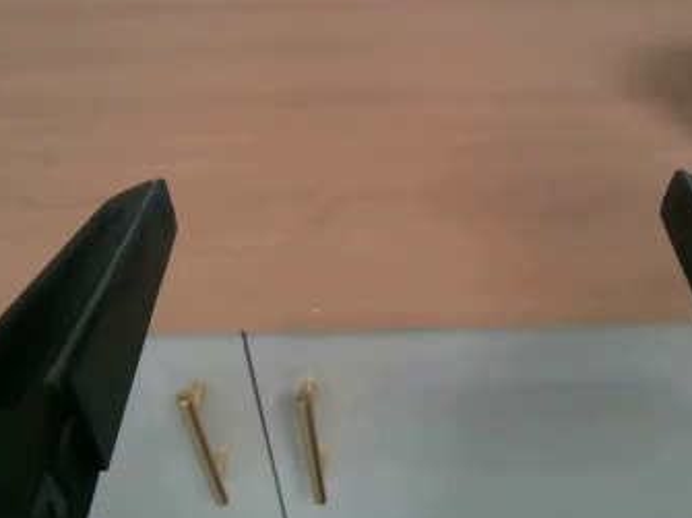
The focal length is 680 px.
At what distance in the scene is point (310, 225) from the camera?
1.587 feet

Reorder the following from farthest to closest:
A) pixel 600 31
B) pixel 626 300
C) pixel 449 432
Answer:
pixel 600 31, pixel 449 432, pixel 626 300

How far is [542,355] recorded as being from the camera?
0.436 metres

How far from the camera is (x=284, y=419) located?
1.635 feet

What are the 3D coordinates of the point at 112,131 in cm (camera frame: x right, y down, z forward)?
(-20.3, -11.3, 58.8)

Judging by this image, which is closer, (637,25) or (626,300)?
(626,300)

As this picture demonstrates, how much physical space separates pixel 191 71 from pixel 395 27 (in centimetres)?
22.3

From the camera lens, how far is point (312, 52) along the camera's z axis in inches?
26.65

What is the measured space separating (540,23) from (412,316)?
0.444 meters

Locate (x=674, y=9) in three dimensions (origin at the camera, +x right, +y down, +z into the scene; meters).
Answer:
(0.368, -0.280, 0.722)

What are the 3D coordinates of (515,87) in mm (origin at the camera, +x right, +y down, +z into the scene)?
(158, -160, 612)

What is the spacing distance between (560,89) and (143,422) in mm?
454

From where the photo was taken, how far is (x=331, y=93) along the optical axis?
2.024 ft

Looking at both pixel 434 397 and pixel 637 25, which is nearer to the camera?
pixel 434 397

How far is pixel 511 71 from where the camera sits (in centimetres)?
63.5

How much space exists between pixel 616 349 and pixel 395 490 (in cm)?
25.3

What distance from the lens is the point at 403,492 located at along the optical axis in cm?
59.6

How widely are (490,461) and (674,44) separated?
45.5cm

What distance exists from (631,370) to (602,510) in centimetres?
24.9

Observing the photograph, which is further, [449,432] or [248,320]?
[449,432]

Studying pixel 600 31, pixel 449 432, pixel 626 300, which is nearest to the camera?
pixel 626 300

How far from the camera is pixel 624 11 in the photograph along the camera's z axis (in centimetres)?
72.2

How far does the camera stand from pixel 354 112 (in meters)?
0.591
